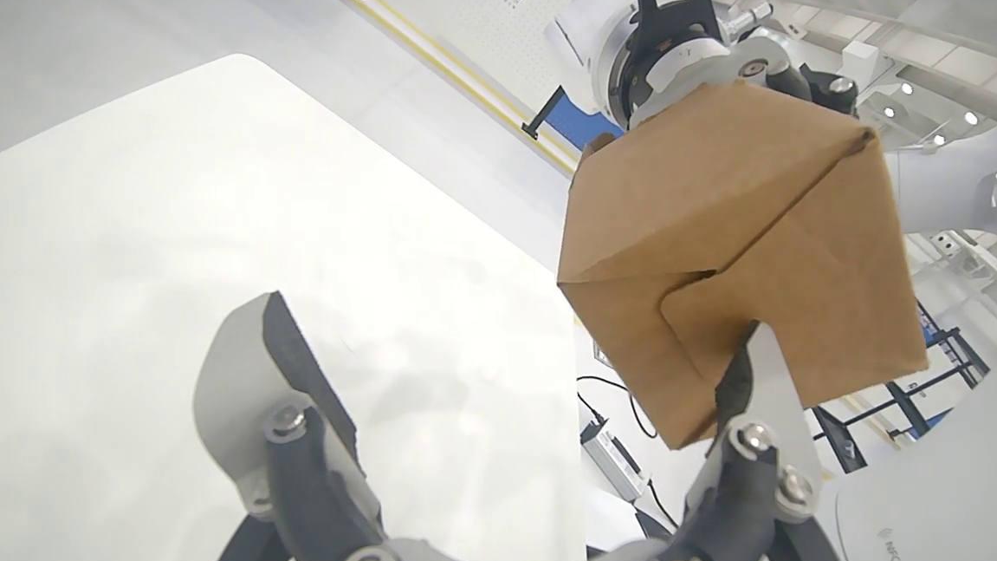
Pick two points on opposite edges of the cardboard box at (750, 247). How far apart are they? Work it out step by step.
True size ≈ 8.0 cm
Endpoints: (572, 304), (894, 202)
Size in pixels = √((894 − 572)² + (304 − 202)²) = 338 px
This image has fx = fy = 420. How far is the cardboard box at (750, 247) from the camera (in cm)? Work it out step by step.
Distance from the camera = focal length × true size ÷ size in pixels = 420 × 8.0 ÷ 338 = 9.9 cm
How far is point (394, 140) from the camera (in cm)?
180.7
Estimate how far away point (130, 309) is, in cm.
27.8
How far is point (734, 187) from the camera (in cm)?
9.7
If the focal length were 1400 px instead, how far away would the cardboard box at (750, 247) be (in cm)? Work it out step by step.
Distance from the camera = focal length × true size ÷ size in pixels = 1400 × 8.0 ÷ 338 = 33.1 cm
